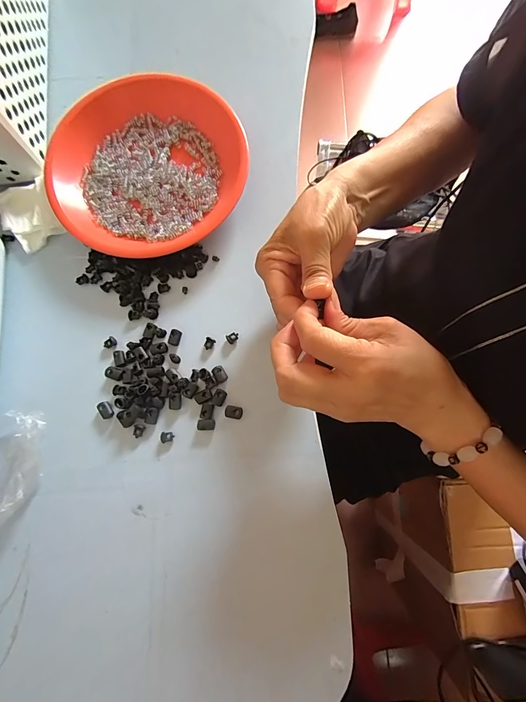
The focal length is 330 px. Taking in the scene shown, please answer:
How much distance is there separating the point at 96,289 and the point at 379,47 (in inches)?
57.98

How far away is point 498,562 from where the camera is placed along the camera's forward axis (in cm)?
44.2

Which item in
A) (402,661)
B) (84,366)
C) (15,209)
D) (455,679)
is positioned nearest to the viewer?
(84,366)

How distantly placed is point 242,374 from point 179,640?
0.220 metres

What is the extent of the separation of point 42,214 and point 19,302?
91mm

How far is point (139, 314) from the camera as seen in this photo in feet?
1.085

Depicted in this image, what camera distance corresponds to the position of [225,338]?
317mm

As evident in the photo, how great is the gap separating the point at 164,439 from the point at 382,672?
3.204 ft

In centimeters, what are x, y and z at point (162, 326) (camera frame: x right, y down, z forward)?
(-9.6, -2.1, 32.6)

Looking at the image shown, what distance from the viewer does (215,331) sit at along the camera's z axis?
0.319 meters

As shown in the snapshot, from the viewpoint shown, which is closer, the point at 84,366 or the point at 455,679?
the point at 84,366

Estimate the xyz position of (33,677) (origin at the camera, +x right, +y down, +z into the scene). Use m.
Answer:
(-0.177, 0.254, 0.246)

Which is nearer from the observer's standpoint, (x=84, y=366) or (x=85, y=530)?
(x=85, y=530)

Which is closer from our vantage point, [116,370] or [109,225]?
[116,370]

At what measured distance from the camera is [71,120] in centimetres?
36.2

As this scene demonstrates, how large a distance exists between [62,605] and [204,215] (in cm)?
37.1

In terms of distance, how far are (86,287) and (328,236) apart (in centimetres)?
24.6

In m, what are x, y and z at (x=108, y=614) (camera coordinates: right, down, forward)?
(-0.123, 0.213, 0.254)

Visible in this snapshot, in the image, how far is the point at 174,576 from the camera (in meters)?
0.258

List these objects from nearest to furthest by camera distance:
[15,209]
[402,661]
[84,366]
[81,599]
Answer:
[81,599]
[84,366]
[15,209]
[402,661]

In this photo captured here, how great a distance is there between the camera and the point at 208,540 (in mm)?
264

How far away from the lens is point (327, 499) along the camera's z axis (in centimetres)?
26.2

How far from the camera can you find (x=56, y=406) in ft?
1.019
